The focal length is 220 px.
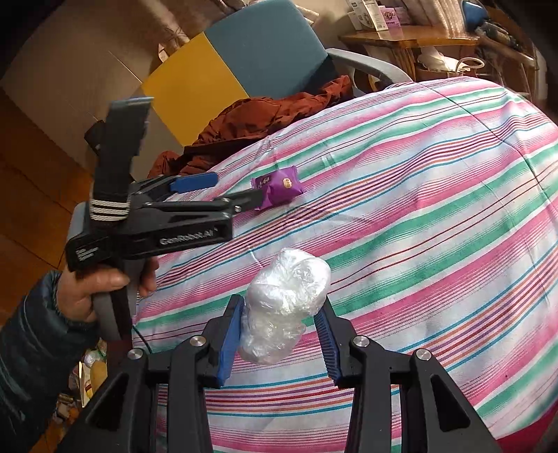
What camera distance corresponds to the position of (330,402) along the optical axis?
0.426 ft

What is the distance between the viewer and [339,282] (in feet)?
0.594

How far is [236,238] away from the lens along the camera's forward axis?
0.890 ft

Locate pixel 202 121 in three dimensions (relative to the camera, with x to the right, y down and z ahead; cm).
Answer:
(-32.5, -52.9, 77.3)

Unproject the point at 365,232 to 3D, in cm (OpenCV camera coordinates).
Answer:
(8.3, -1.1, 19.2)

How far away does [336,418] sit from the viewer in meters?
0.120

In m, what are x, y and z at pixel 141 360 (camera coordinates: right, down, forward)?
(-0.051, 0.044, 0.060)

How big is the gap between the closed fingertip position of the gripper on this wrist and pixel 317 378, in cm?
8.0

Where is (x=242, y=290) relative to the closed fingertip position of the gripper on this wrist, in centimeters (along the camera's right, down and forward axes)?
(-3.9, 1.4, 9.8)

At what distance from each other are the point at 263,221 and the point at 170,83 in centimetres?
86.7

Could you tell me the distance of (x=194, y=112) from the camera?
73.7 centimetres

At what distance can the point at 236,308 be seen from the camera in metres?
0.107

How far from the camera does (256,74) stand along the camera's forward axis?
0.642 metres

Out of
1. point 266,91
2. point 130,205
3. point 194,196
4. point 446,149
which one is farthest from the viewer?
point 266,91

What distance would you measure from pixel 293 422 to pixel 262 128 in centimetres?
52.8

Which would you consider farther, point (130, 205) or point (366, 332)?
point (366, 332)

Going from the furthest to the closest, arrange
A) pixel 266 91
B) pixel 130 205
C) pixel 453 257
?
pixel 266 91, pixel 453 257, pixel 130 205

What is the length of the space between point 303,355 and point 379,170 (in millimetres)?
207

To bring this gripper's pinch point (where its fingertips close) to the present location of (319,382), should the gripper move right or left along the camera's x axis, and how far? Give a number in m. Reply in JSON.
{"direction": "right", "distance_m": 0.032}

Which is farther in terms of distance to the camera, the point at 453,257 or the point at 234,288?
the point at 234,288

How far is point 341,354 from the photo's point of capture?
0.073m

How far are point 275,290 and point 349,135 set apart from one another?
267 mm

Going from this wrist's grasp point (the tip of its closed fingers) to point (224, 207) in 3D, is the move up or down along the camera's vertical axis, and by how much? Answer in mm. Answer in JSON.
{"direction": "up", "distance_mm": 64}

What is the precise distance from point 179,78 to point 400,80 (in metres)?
0.817

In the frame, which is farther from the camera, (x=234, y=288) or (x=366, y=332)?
(x=234, y=288)

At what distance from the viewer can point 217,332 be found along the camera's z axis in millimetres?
84

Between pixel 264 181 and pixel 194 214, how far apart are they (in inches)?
5.29
